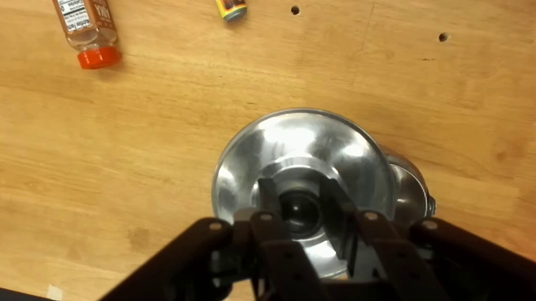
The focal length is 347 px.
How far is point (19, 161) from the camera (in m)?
0.468
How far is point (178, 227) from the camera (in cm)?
46.7
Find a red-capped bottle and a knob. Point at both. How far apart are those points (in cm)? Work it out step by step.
Red-capped bottle: pixel (89, 28), depth ≈ 36.7 cm
Knob: pixel (299, 213), depth ≈ 16.4 cm
Difference across the image ≈ 25.1 cm
Depth difference = 36.7 - 16.4 = 20.3 cm
Distance = √(difference across the image² + depth difference²) = √(25.1² + 20.3²) = 32.3 cm
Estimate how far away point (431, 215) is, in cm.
35.4
